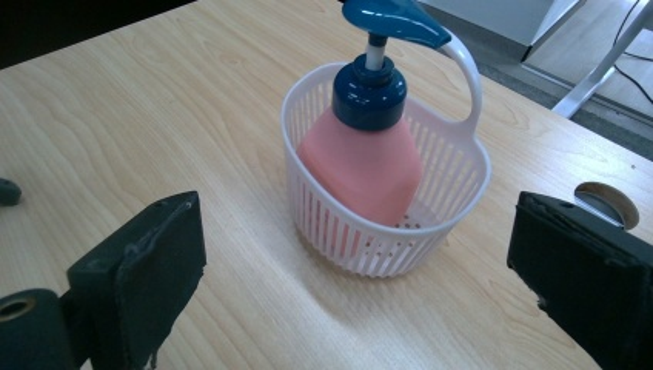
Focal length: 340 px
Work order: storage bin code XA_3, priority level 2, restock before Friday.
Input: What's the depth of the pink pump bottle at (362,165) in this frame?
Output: Approximately 18.2 cm.
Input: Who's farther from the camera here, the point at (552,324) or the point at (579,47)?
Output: The point at (579,47).
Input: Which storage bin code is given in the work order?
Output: XA_3
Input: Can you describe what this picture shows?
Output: A pink bottle with a dark blue pump top sits inside a white slatted plastic basket with a handle, on a light wood-grain table between two dark gripper fingers.
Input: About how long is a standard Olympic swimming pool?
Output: An Olympic swimming pool is 50 metres long.
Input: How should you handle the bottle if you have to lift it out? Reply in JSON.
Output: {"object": "pump bottle", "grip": "hold it gently but firmly around the body or collar", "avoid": "pressing down on the pump head", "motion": "lift straight up and keep it upright"}
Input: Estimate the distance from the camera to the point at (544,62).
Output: Approximately 143.9 cm.
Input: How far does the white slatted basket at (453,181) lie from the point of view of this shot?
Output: Approximately 21.7 cm.
